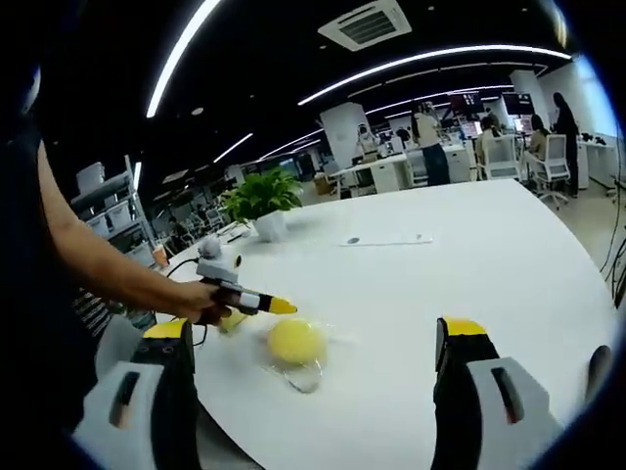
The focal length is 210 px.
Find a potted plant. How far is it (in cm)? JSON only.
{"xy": [259, 201], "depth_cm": 85.0}
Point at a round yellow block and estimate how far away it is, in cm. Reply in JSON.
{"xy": [294, 342], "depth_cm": 27.8}
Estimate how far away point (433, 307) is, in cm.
28.6
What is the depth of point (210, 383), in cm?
25.8
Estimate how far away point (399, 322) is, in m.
0.291
